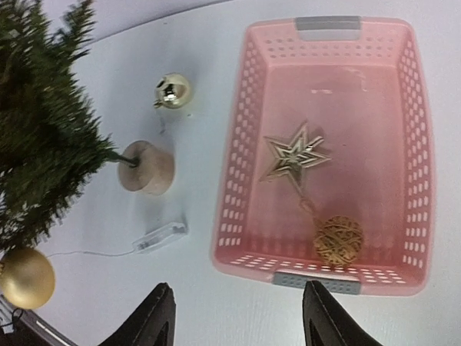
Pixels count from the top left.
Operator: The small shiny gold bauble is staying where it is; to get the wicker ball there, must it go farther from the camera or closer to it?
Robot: farther
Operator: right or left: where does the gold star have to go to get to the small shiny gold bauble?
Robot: left
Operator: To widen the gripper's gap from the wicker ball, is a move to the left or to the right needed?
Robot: left
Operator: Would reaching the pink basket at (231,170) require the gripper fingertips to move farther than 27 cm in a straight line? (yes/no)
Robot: No
